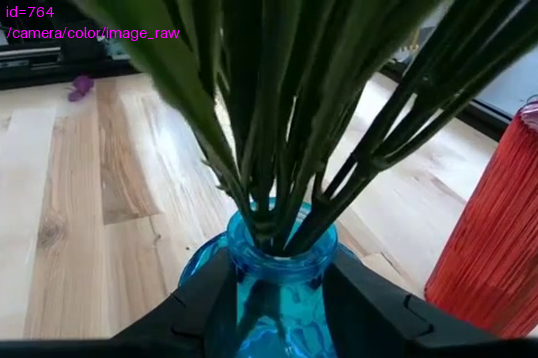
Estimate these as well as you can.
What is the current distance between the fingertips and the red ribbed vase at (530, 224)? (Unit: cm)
10.8 cm
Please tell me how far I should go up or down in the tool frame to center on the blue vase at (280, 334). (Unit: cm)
down: 1.1 cm
